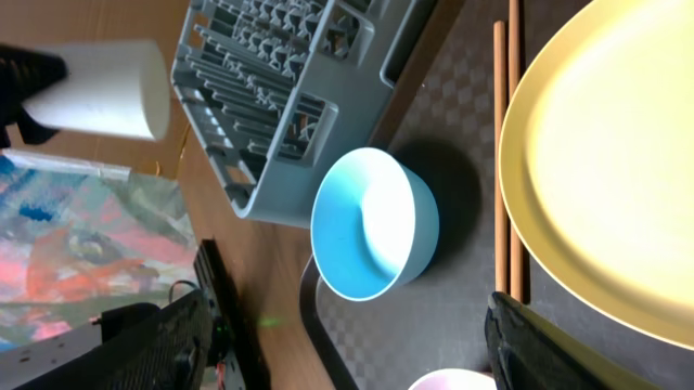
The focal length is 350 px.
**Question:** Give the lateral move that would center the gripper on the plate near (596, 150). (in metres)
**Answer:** 0.142 right

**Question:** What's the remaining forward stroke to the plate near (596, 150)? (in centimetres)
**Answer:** 11.9

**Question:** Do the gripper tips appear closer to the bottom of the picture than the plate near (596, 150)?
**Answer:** yes

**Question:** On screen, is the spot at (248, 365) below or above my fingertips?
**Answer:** below

